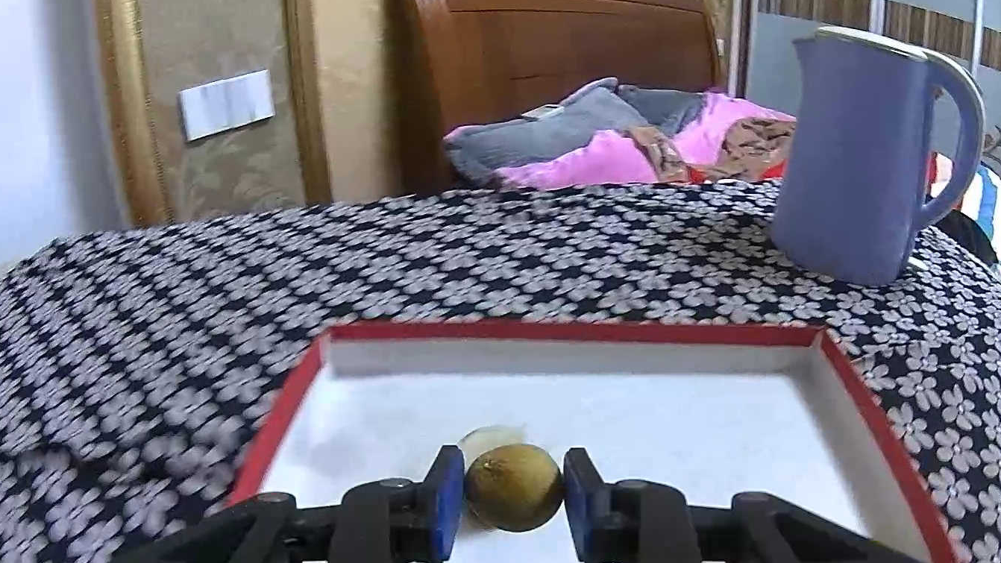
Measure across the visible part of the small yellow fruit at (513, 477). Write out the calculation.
Physical size ≈ 2.2 cm
Endpoints: (512, 444), (516, 531)
Apparent size = √((516 − 512)² + (531 − 444)²) = 87 px
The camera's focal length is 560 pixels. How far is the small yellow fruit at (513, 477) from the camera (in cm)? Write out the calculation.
Distance from the camera = focal length × physical size ÷ apparent size = 560 × 2.2 ÷ 87 = 14.2 cm
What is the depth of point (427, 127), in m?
1.127
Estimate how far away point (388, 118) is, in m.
1.146
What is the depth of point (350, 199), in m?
1.132
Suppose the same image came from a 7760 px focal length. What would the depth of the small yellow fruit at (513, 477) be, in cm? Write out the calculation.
Distance from the camera = focal length × physical size ÷ apparent size = 7760 × 2.2 ÷ 87 = 196.2 cm
